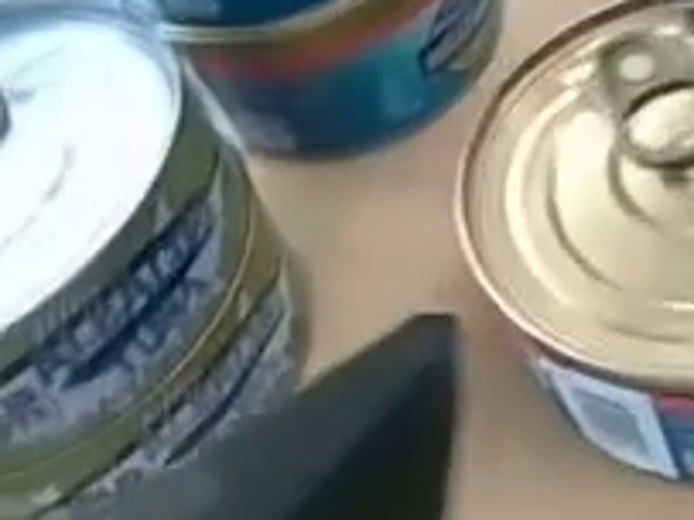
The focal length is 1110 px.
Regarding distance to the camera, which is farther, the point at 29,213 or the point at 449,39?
the point at 449,39

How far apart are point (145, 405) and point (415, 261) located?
0.07 meters

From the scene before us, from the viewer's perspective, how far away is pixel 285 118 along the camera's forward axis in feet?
0.82

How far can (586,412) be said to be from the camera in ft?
0.58

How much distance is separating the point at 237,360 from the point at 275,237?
28mm

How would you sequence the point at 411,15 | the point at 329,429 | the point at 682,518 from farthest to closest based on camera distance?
the point at 411,15, the point at 682,518, the point at 329,429

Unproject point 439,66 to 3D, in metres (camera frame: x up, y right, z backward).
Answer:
(0.043, 0.021, -0.250)

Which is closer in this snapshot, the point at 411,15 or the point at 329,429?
the point at 329,429

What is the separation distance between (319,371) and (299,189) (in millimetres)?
49

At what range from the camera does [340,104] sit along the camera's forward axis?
24.6 cm

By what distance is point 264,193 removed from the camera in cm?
26.2

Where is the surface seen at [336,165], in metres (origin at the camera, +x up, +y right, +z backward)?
(0.022, -0.001, -0.260)

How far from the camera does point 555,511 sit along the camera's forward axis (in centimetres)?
19.3

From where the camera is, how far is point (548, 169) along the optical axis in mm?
180

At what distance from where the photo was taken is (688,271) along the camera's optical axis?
0.528ft

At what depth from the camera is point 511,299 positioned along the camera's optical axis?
0.17m

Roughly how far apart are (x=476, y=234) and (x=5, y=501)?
0.09 meters

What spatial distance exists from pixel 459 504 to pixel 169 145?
0.08 meters

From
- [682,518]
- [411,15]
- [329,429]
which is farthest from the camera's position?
[411,15]

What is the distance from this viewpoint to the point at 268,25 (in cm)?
23.0

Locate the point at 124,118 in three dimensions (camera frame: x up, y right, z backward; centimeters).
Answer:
(2.4, -3.6, -19.7)
